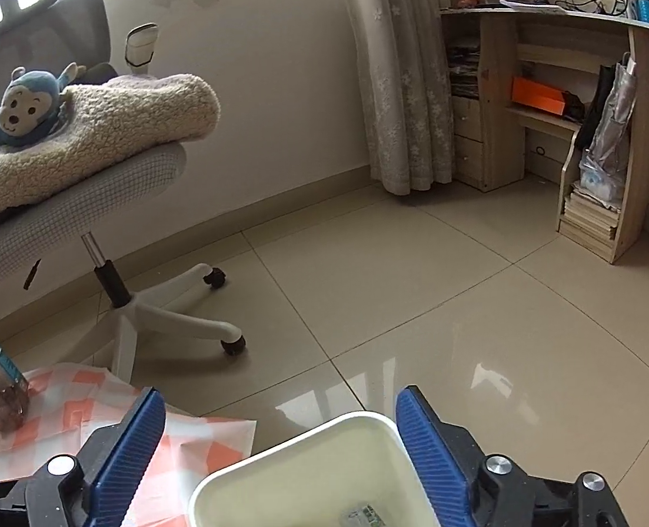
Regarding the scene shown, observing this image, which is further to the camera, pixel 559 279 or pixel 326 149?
pixel 326 149

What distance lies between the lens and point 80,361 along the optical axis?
0.75m

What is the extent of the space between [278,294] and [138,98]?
650mm

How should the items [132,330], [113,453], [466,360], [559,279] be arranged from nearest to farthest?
[113,453] < [466,360] < [132,330] < [559,279]

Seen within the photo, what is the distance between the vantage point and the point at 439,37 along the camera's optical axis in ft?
3.49

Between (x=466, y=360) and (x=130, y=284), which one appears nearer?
(x=466, y=360)

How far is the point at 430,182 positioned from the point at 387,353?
2.549 ft

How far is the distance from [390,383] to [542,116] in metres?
1.10

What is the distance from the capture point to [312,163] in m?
1.40

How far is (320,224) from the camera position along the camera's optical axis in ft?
4.26

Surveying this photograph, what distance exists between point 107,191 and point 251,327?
533 mm

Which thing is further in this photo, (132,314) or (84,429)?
(132,314)

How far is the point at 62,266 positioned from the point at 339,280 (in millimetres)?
1021

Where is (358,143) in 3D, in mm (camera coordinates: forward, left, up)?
(1447, -146, 499)

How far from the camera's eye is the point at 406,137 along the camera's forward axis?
47.03 inches

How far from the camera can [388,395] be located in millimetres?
672

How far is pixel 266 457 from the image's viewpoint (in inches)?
12.71

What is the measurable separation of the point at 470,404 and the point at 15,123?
951 millimetres

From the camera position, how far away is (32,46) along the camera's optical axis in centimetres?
62.5

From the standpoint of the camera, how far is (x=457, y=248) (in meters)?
1.05

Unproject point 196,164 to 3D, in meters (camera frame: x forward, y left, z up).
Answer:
(1.210, 0.448, 0.361)

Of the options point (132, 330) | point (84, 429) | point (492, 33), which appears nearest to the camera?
point (84, 429)

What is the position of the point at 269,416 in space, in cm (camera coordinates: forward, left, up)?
(66.4, 10.4, -30.0)
